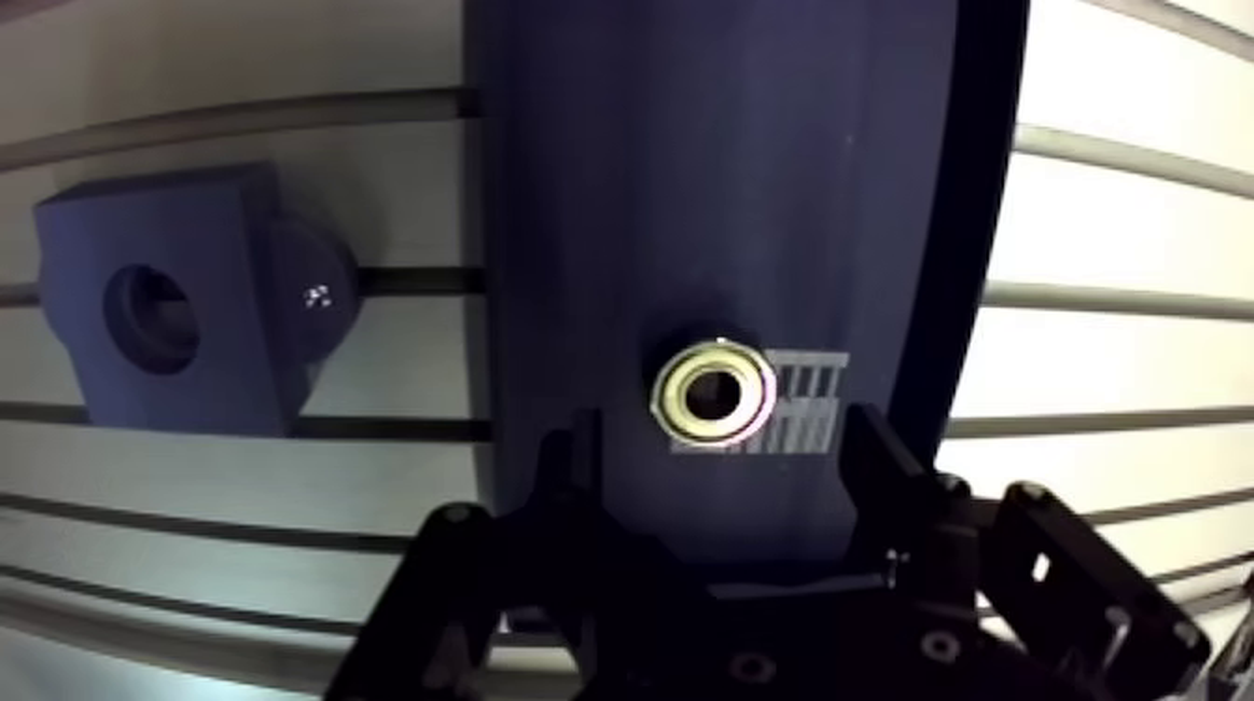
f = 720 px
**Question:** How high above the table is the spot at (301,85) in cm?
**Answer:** 0.0 centimetres

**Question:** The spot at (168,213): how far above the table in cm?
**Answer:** 2.4 centimetres

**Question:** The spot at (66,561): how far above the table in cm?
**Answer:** 0.0 centimetres

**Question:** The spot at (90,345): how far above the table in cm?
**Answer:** 2.5 centimetres

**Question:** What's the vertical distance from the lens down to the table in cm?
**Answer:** 18.4 centimetres

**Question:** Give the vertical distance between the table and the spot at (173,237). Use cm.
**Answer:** 2.4 centimetres

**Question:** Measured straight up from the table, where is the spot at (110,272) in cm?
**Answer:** 2.5 centimetres

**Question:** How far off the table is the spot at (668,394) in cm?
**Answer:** 1.6 centimetres

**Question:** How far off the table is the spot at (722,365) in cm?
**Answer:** 1.6 centimetres

